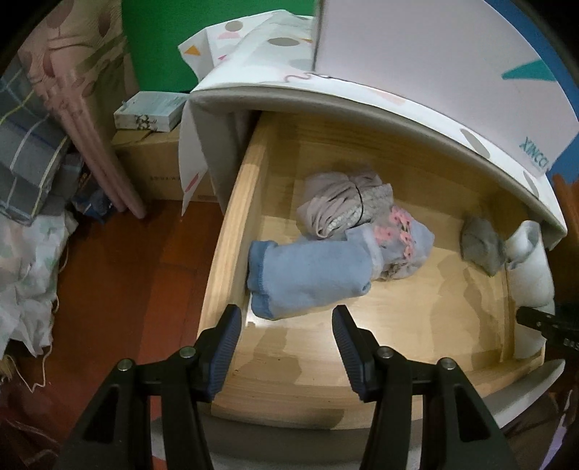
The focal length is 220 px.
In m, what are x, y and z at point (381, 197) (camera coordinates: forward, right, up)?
(0.188, 0.089, 0.047)

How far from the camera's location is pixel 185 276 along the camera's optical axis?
503mm

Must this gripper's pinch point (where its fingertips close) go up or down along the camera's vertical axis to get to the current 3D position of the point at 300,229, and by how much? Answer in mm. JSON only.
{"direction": "up", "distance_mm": 54}

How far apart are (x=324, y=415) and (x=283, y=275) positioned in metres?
0.101

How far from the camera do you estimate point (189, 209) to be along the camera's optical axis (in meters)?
0.572

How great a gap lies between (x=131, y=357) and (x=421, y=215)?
0.665 meters

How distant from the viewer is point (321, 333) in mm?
188

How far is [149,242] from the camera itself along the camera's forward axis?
52.9cm

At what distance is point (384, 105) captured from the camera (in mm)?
105

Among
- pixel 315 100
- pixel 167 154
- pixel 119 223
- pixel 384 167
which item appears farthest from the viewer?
pixel 119 223

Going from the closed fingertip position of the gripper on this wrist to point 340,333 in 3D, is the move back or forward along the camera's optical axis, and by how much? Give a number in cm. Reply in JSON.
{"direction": "back", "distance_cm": 2.9}

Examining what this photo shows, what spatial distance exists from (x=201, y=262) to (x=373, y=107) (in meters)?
0.503

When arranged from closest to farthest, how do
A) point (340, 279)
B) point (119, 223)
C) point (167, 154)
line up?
point (340, 279)
point (167, 154)
point (119, 223)

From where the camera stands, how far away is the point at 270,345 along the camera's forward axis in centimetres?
18.1

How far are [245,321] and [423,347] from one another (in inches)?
7.29

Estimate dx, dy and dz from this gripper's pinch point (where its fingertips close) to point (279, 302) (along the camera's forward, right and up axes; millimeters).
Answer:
(34, -5, -6)

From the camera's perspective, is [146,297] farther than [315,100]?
Yes

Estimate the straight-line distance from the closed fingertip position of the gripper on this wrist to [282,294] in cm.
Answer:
3.1

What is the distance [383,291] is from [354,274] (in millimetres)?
75

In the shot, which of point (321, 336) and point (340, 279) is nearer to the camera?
point (340, 279)

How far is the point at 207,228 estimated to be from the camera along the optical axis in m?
0.555

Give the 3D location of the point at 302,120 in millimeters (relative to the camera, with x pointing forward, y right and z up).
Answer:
(234, 20, 153)

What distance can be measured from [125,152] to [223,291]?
19.70 inches

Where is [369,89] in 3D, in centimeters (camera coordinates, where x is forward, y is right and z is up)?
(11.2, 5.5, 10.5)

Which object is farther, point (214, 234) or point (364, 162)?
point (214, 234)

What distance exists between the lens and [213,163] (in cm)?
16.8

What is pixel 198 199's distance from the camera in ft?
1.892
